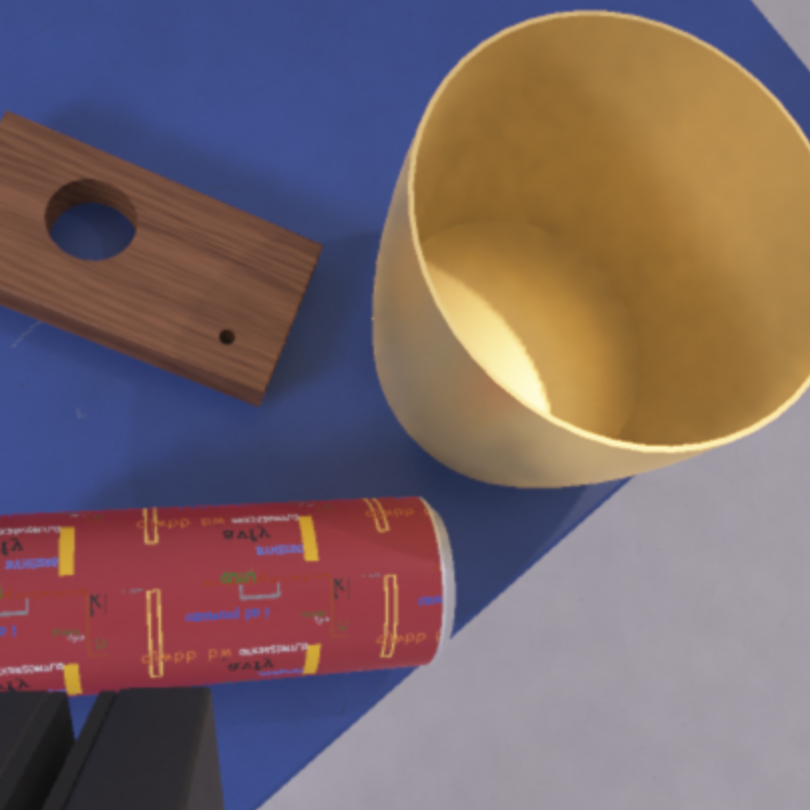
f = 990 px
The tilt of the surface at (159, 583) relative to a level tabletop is 2 deg.
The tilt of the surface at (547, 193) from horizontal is 79 deg.
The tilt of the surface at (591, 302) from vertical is 90 deg.
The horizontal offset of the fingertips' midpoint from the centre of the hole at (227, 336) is 126mm.
